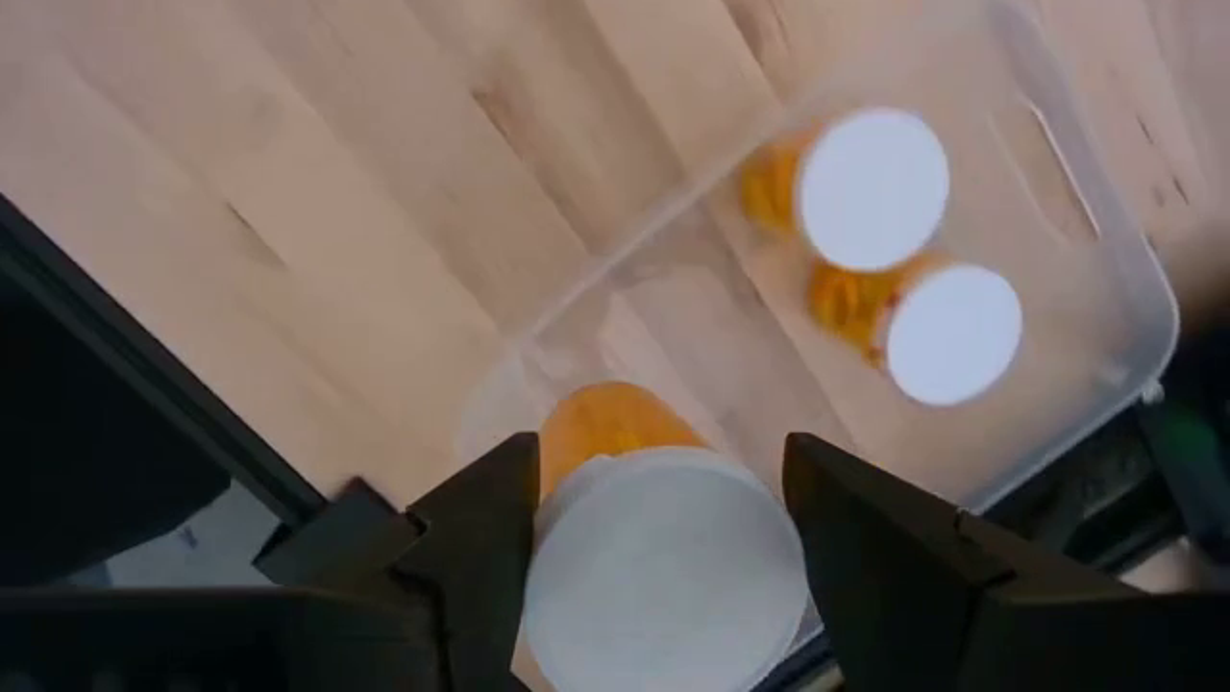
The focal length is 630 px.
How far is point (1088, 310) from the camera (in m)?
0.270
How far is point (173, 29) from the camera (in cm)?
20.0
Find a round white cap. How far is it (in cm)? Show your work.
Location: (667, 577)
Opposite edges: (531, 569), (804, 569)
Span in pixels = 804 - 531 = 273 px
True span ≈ 4.1 cm
Distance from the camera = focal length × true span / span in pixels = 630 × 4.1 / 273 = 9.5 cm
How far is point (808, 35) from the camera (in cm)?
22.4
